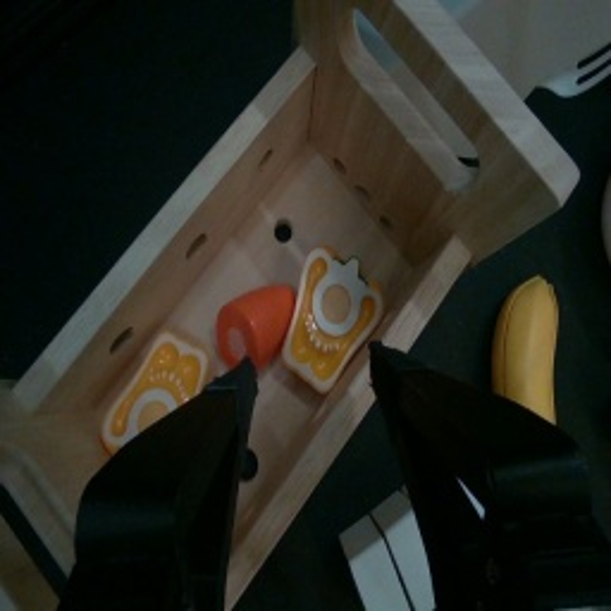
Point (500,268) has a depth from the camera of 11 inches.
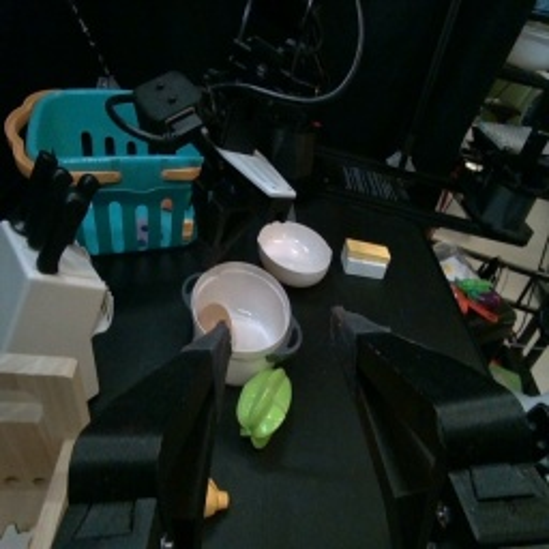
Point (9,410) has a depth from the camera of 9 inches.
